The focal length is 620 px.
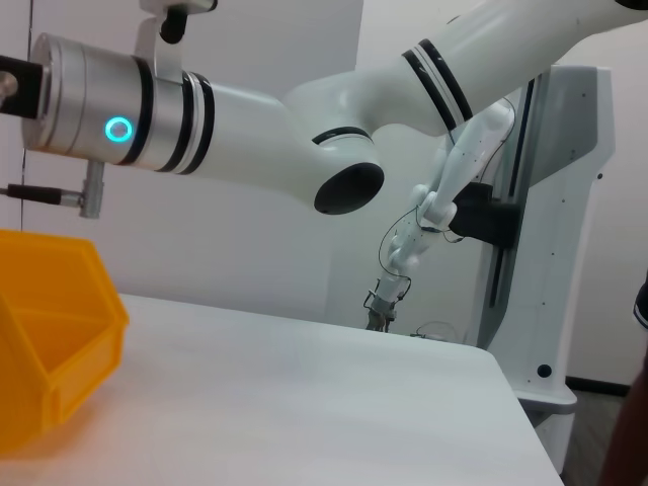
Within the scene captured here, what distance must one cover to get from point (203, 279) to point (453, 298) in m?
2.118

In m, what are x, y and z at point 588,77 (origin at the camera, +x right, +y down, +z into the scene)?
(0.797, -0.494, 1.830)

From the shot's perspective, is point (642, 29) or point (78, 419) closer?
point (78, 419)

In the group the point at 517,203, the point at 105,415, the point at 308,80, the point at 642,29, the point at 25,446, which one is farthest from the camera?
the point at 642,29

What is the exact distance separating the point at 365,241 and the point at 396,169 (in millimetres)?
356

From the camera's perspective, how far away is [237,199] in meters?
0.784

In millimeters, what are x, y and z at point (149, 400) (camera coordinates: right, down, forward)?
(-134, 124, 497)

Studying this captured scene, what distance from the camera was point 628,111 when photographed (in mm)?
2667

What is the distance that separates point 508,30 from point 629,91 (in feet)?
8.147

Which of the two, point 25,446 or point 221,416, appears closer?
point 25,446

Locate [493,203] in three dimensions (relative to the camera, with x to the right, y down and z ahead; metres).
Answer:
(0.562, -0.136, 1.976)

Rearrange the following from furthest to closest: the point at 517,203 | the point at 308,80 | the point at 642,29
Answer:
the point at 642,29 → the point at 517,203 → the point at 308,80

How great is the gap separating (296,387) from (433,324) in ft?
7.548

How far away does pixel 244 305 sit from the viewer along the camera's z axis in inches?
31.63

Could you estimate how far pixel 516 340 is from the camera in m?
2.025

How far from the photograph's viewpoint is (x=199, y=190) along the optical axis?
2.575 ft

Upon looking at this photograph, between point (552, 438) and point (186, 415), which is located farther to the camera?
point (552, 438)

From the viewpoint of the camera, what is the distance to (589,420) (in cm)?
263.1

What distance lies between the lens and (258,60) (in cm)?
75.8

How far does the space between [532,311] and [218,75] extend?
5.041ft

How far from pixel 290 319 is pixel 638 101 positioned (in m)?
2.457

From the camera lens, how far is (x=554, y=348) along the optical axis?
2.004m

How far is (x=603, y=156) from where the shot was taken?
1.856 meters
